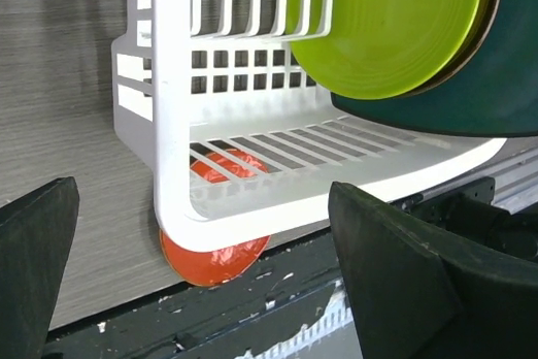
- Is the end effector positioned to the left of the teal plate at (x=505, y=98)? (Y/N)
= Y
- Will moving the gripper forward by 29 centimetres undershoot the teal plate at (x=505, y=98) at the fingertips? (Y/N)
= N
